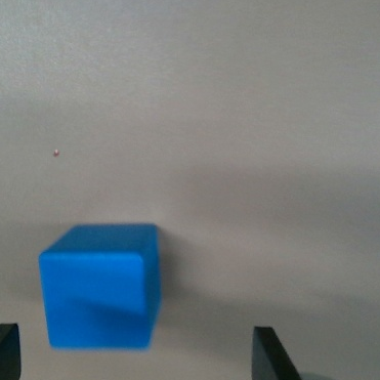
relative position of the blue block near column 100, row 288 wrt fingertips in gripper coords
I need it in centimetres. Answer: left by 1.9 / up by 1.3 / forward by 2.1
